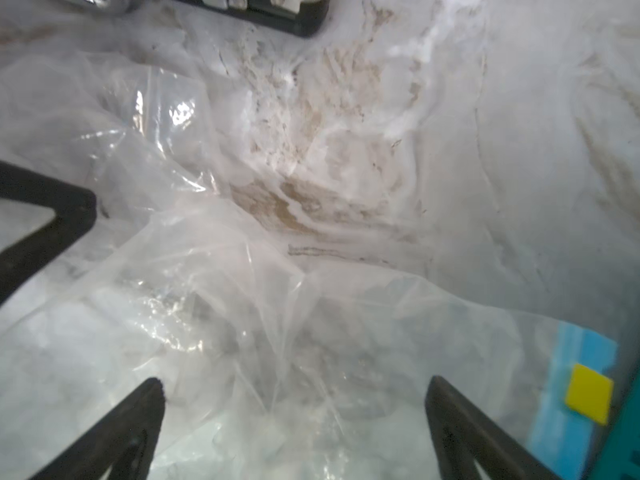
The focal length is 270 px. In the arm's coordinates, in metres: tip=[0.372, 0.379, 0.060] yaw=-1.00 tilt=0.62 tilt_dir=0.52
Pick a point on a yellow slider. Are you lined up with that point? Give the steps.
Yellow slider: pixel (587, 399)
Spot straight below the gripper: (293, 360)
Offset right in the picture ≈ 0.148 m
Offset up in the picture ≈ -0.019 m
Picture right, in the arm's axes = (cos(yaw), sin(yaw)) = (cos(-1.00), sin(-1.00)) = (0.540, -0.841)
Picture up, in the arm's axes = (-sin(yaw), cos(yaw)) = (0.841, 0.540)
Move = offset right × picture right + offset up × picture up = 0.148 × (0.540, -0.841) + (-0.019) × (0.841, 0.540) = (0.064, -0.135) m
Target = tip + move = (0.372, 0.379) + (0.064, -0.135) = (0.436, 0.244) m
Distance to move = √(0.064² + (-0.135)²) = 0.149 m
Lined up (within 0.02 m)? 0.149 ≥ 0.02, so no
